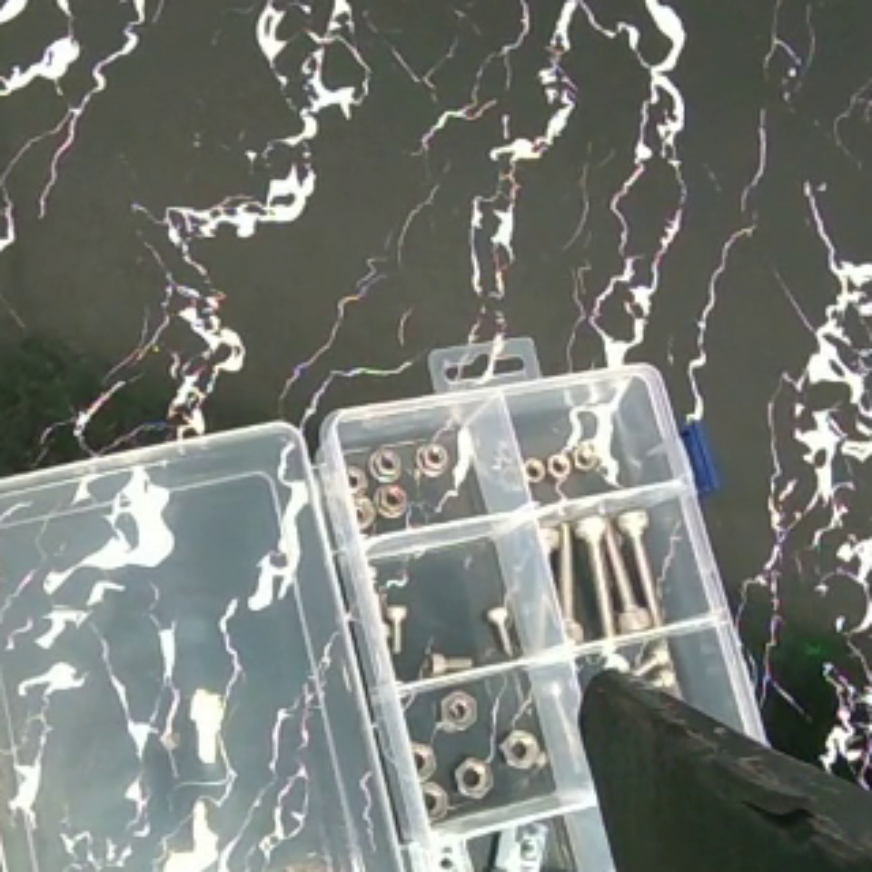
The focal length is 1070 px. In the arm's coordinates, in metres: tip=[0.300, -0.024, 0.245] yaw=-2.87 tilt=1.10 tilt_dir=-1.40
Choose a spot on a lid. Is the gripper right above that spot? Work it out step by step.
Lid: at (197, 857)
Spot straight below the gripper: (164, 769)
Error right in the image ≈ 0.012 m
Error up in the image ≈ -0.030 m
Image right, in the arm's axes = (cos(yaw), sin(yaw)) = (cos(-2.87), sin(-2.87)) = (-0.963, -0.268)
Image up, in the arm's axes = (-sin(yaw), cos(yaw)) = (0.268, -0.963)
Move = error right × image right + error up × image up = 0.012 × (-0.963, -0.268) + (-0.030) × (0.268, -0.963) = (-0.020, 0.026) m
Target = tip + move = (0.300, -0.024) + (-0.020, 0.026) = (0.280, 0.002) m
Distance to move = √((-0.020)² + 0.026²) = 0.033 m
Lined up (within 0.02 m)? 0.033 ≥ 0.02, so no
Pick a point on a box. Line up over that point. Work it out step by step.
Box: at (265, 786)
Spot straight below the gripper: (164, 769)
Error right in the image ≈ 0.036 m
Error up in the image ≈ -0.006 m
Image right, in the arm's axes = (cos(yaw), sin(yaw)) = (cos(-2.87), sin(-2.87)) = (-0.963, -0.268)
Image up, in the arm's axes = (-sin(yaw), cos(yaw)) = (0.268, -0.963)
Move = error right × image right + error up × image up = 0.036 × (-0.963, -0.268) + (-0.006) × (0.268, -0.963) = (-0.036, -0.004) m
Target = tip + move = (0.300, -0.024) + (-0.036, -0.004) = (0.264, -0.028) m
Distance to move = √((-0.036)² + (-0.004)²) = 0.036 m
Lined up before moving (within 0.02 m)? 0.036 ≥ 0.02, so no
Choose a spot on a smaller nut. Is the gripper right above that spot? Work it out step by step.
Smaller nut: at (470, 775)
Spot straight below the gripper: (164, 769)
Error right in the image ≈ 0.112 m
Error up in the image ≈ -0.001 m
Image right, in the arm's axes = (cos(yaw), sin(yaw)) = (cos(-2.87), sin(-2.87)) = (-0.963, -0.268)
Image up, in the arm's axes = (-sin(yaw), cos(yaw)) = (0.268, -0.963)
Move = error right × image right + error up × image up = 0.112 × (-0.963, -0.268) + (-0.001) × (0.268, -0.963) = (-0.108, -0.029) m
Target = tip + move = (0.300, -0.024) + (-0.108, -0.029) = (0.192, -0.053) m
Distance to move = √((-0.108)² + (-0.029)²) = 0.112 m
Lined up (within 0.02 m)? 0.112 ≥ 0.02, so no
